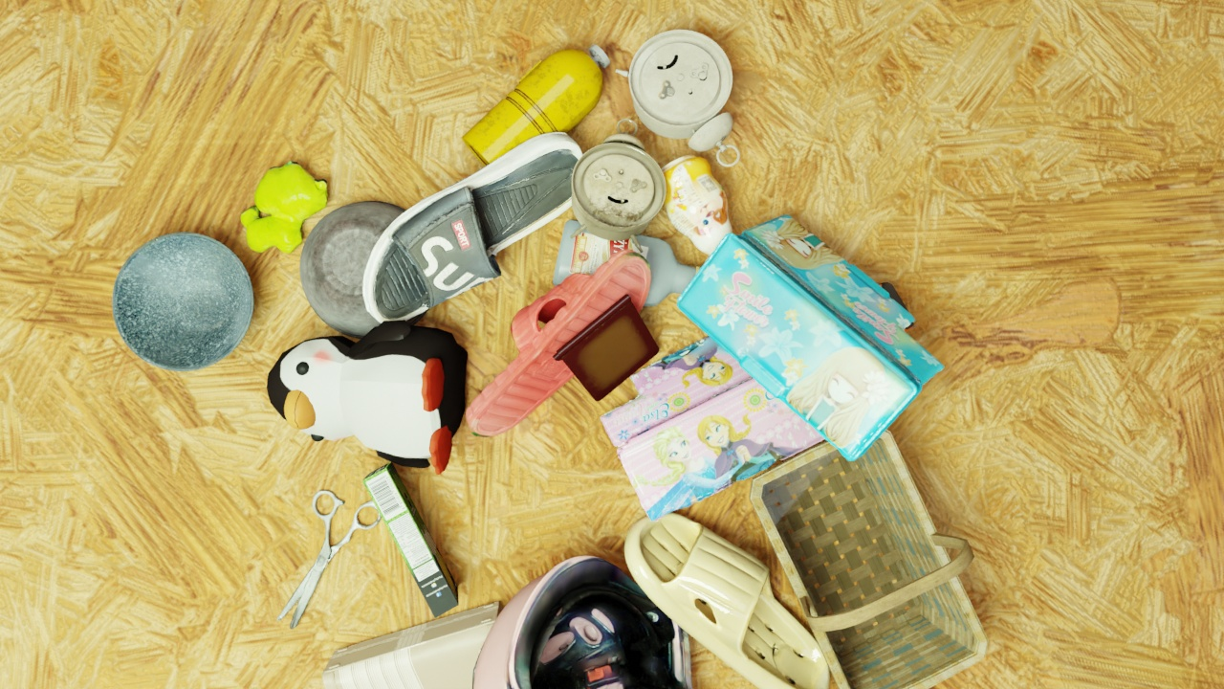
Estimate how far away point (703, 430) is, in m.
0.840
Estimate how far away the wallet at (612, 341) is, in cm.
86.9
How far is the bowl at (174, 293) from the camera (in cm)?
88.3
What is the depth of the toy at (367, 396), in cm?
86.8
